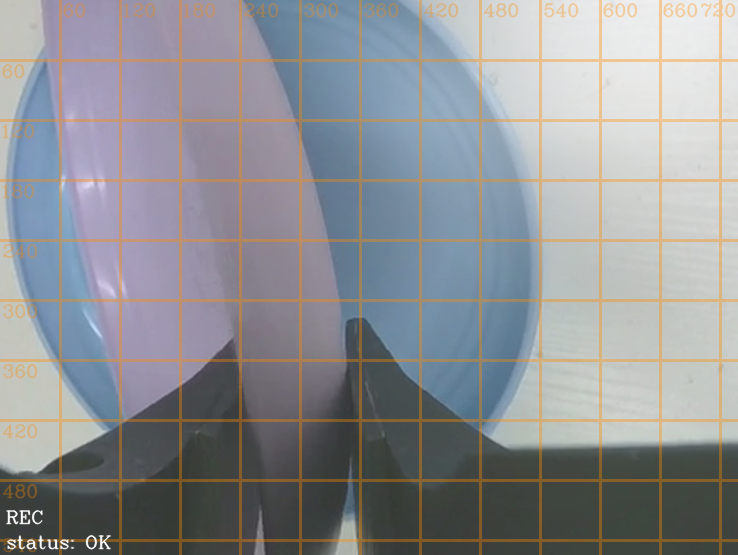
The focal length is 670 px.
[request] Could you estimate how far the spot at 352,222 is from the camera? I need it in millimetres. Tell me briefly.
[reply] Roughly 217 mm from the viewpoint.
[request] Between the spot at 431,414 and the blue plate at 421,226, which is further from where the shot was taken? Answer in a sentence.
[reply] The blue plate at 421,226 is further.
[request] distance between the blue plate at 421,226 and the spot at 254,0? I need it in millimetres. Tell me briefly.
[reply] Close to 86 mm.
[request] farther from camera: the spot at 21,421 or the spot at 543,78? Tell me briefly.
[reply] the spot at 21,421
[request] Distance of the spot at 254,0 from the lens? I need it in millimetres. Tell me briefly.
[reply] Looks like 198 mm.
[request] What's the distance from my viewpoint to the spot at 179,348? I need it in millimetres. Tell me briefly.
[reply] About 223 mm.
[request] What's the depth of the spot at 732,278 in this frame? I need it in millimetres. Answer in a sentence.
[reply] Its depth is about 193 mm.
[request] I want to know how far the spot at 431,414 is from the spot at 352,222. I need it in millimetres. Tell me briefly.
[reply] Somewhere around 131 mm.
